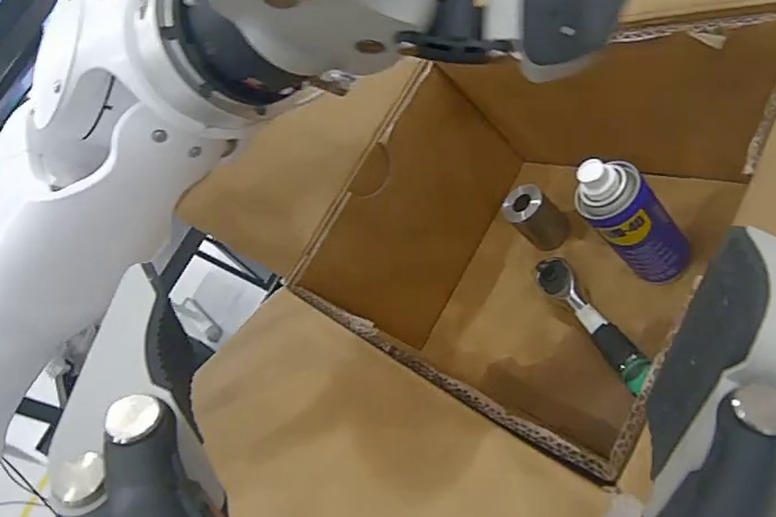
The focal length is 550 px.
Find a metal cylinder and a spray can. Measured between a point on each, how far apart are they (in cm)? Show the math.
Metal cylinder: at (531, 209), depth ≈ 44.4 cm
Spray can: at (616, 201), depth ≈ 33.2 cm
Offset across the image ≈ 3.6 cm
Depth offset = 44.4 - 33.2 = 11.2 cm
Total distance = √(offset across the image² + depth offset²) = √(3.6² + 11.2²) = 11.8 cm
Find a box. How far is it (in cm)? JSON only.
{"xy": [410, 420], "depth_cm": 26.1}
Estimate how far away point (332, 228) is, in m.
0.44
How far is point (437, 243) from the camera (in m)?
0.51
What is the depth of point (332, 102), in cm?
45.8
